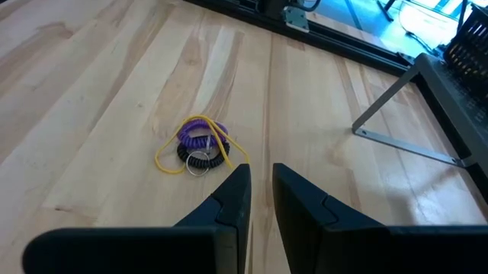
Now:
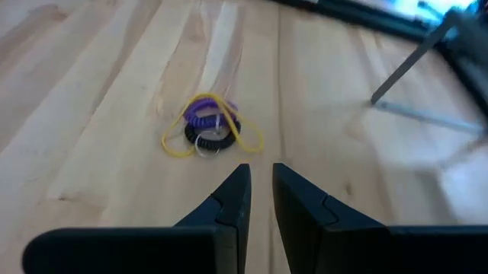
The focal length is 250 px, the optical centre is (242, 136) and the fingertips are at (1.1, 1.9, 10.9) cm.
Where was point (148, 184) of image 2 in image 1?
[140, 198]
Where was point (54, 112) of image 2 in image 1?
[55, 126]
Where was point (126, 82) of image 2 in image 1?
[124, 100]
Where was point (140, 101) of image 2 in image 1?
[137, 119]
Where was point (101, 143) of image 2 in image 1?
[97, 158]
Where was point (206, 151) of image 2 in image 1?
[196, 170]
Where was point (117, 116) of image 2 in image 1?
[114, 132]
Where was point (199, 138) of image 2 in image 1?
[190, 157]
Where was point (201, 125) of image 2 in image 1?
[193, 145]
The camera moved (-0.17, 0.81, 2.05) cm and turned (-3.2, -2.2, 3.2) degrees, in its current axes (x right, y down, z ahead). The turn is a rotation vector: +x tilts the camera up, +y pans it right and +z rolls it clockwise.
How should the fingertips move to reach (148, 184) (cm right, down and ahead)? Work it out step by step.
Same point in image 1: (140, 198)
Lens distortion: small
Corrected for the turn = (140, 198) rotated by (3.2, 2.2, -3.2) degrees = (155, 188)
Disparity in x = 155 - 148 = 7 px, too small to triangulate
Depth ~ 20.7 cm
Right of the camera = (x - centre x) * depth / focal length = (148 - 242) * 20.7 / 250 = -7.8 cm
Down from the camera = (y - centre y) * depth / focal length = (184 - 136) * 20.7 / 250 = 4.0 cm
Offset = (right, down, depth) - fingertips = (-7.8, 4.0, 20.7) - (1.1, 1.9, 10.9) = (-8.9, 2.1, 9.8) cm
If I closed now, would that point be between the fingertips? no
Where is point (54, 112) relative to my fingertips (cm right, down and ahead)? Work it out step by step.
Same point in image 1: (55, 126)
Lens distortion: small
Corrected for the turn = (55, 126) rotated by (3.2, 2.2, -3.2) degrees = (68, 122)
Disparity in x = 68 - 54 = 14 px
Pixels from centre = 68 - 242 = -174 px
Depth = (focal length * move right - pixels from centre * move ahead) / disparity = (250 * (-0.17) - (-174) * 2.05) / 14 = (-42.5 - (-356.7)) / 14 = 314.2 / 14 = 22.4 cm
Right of the camera ~ -17.1 cm
Down from the camera ~ -2.2 cm
Offset = (right, down, depth) - fingertips = (-17.1, -2.2, 22.4) - (1.1, 1.9, 10.9) = (-18.2, -4.1, 11.5) cm
If I closed now, would that point be between the fingertips? no
